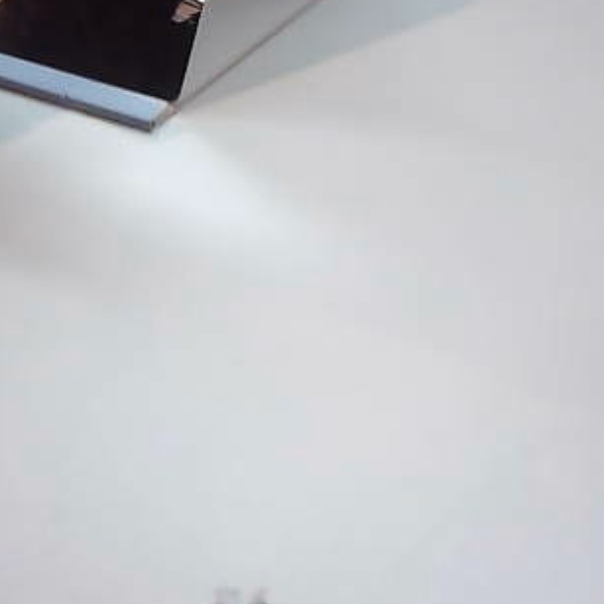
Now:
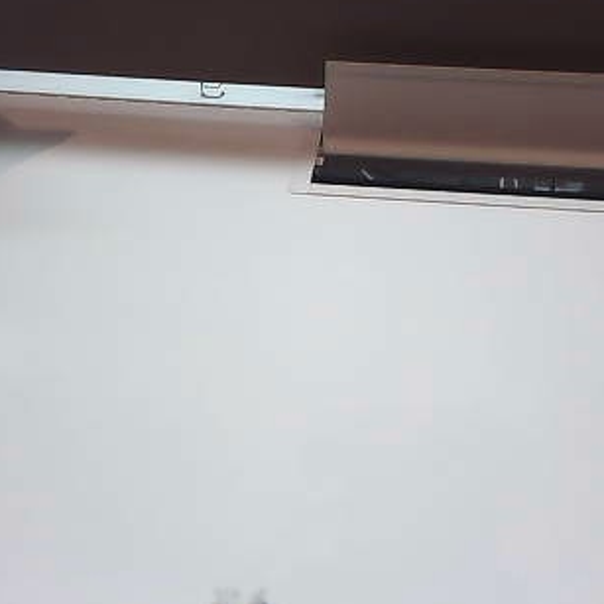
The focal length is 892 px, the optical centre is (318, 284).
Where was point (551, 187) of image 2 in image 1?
out of view
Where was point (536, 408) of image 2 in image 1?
out of view
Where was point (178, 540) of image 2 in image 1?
out of view
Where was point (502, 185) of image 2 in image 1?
out of view
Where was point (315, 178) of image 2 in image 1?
out of view
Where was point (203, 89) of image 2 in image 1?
out of view
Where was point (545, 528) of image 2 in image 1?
out of view
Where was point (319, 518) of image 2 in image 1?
out of view
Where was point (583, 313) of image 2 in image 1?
out of view
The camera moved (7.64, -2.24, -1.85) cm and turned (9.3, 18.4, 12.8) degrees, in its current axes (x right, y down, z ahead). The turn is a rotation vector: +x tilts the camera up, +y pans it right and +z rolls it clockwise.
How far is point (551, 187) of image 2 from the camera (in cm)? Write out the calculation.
Same point in image 1: out of view, so can't triangulate
Depth by eye ≈ 58.8 cm
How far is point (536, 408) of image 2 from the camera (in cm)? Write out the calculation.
Same point in image 1: out of view, so can't triangulate
Depth by eye ≈ 37.7 cm
